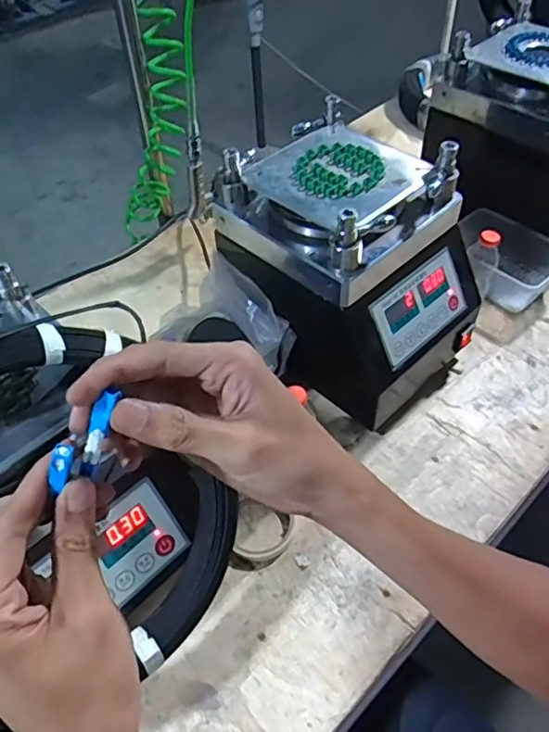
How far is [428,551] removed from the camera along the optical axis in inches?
12.91

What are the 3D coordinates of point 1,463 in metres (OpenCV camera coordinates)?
(-0.203, 0.073, 0.426)

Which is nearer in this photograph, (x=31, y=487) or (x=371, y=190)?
(x=31, y=487)

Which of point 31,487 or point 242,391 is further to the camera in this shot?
point 242,391

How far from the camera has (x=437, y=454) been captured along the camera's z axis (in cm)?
73.0

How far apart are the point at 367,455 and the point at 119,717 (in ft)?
1.680

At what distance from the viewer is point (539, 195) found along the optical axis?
3.059 feet

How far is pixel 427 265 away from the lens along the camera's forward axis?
0.699 metres

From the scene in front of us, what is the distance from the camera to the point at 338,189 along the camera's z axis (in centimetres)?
63.8

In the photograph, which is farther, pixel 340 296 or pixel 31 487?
pixel 340 296

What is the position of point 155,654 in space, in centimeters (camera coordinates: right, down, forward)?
(-9.8, 23.8, 47.3)

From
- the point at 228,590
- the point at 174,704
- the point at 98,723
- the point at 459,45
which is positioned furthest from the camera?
the point at 459,45

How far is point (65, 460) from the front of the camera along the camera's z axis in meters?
0.256

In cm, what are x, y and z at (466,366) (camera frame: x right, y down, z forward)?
(27.6, 0.1, 82.3)

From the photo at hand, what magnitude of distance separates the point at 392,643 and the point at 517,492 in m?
0.241

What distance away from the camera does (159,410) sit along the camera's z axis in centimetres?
27.5

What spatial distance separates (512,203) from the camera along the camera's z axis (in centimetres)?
101.9

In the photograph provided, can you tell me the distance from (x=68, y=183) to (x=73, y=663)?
8.516 ft

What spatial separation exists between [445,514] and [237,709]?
12.26 inches

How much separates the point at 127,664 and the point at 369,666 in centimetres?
39.1

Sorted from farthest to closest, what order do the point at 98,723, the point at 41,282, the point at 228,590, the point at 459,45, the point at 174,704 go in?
the point at 41,282 → the point at 459,45 → the point at 228,590 → the point at 174,704 → the point at 98,723

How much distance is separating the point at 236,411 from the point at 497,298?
27.79 inches

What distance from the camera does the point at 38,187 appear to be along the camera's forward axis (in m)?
2.495
